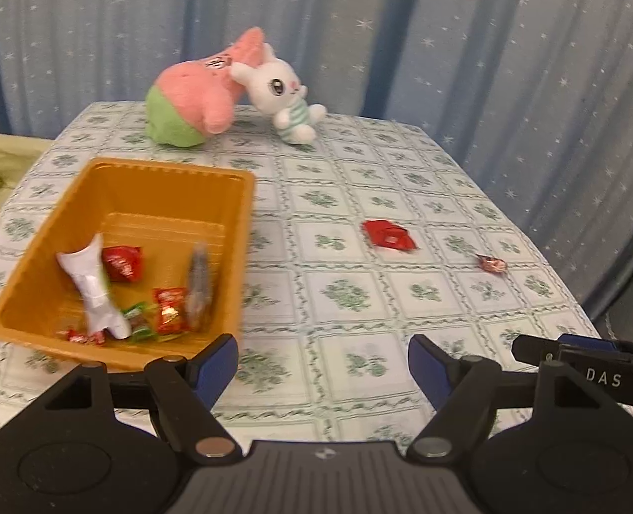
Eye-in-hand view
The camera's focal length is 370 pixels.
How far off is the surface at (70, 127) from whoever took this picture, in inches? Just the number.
22.2

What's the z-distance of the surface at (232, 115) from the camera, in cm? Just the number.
50.5

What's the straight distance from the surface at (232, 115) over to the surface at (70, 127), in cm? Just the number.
35.5

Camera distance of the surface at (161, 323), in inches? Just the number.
11.7

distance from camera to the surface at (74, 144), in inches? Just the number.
20.4

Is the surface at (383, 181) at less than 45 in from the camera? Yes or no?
yes

